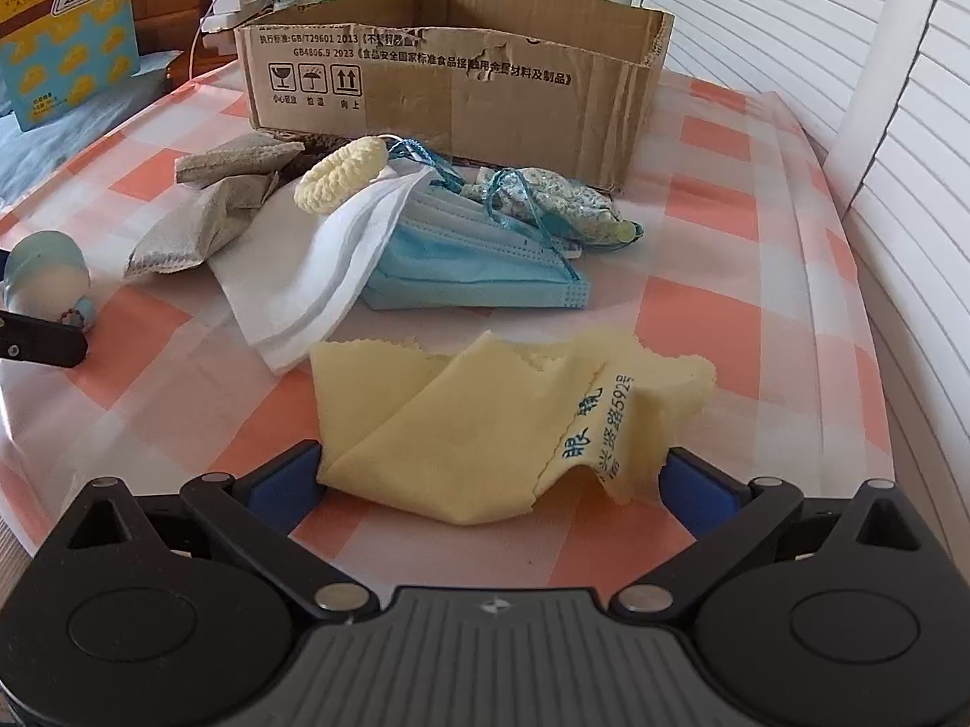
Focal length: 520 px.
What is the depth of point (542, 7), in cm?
40.9
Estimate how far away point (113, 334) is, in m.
0.178
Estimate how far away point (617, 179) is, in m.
0.257
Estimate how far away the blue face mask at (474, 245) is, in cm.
20.2
